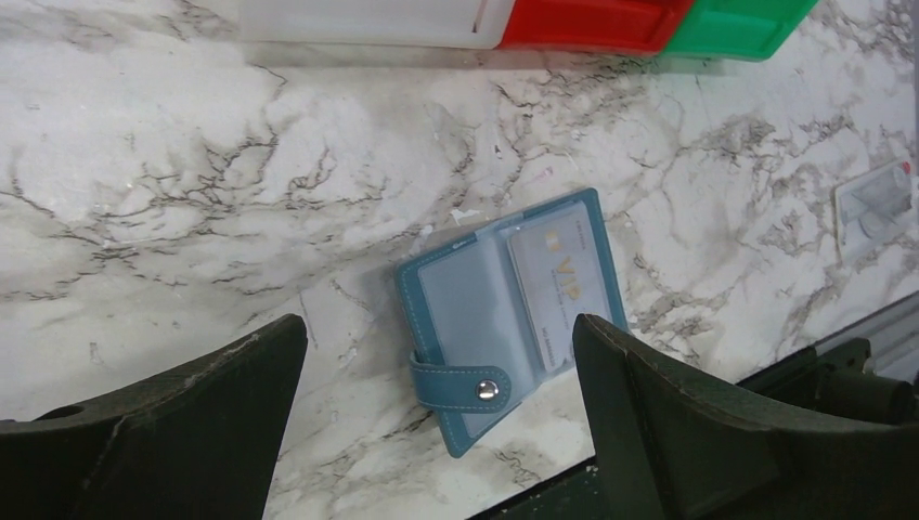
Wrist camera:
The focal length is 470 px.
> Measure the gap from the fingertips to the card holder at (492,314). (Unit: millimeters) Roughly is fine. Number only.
113
